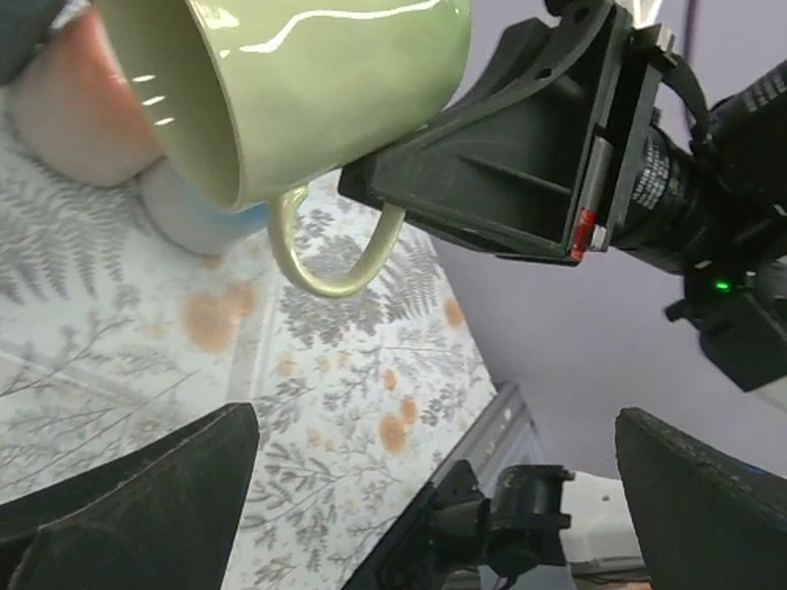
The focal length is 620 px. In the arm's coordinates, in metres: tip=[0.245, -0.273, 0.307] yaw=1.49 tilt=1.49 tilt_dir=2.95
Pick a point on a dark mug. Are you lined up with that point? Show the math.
Dark mug: at (5, 2)
Where the gripper would land, going straight down: left of the image
Gap right in the image ~ -0.099 m (measured parallel to the ground, though from here the point appears right of the landing spot)
Gap up in the image ~ 0.236 m
Image right, in the arm's axes = (cos(yaw), sin(yaw)) = (cos(1.49), sin(1.49)) = (0.081, 0.997)
Image up, in the arm's axes = (-sin(yaw), cos(yaw)) = (-0.997, 0.081)
Move = gap right * image right + gap up * image up = -0.099 * (0.081, 0.997) + 0.236 * (-0.997, 0.081) = (-0.243, -0.080) m
New position = tip + move = (0.245, -0.273) + (-0.243, -0.080) = (0.002, -0.353) m
Length of the move = sqrt((-0.243)**2 + (-0.080)**2) = 0.256 m
Lined up (within 0.02 m)? 0.256 >= 0.02, so no
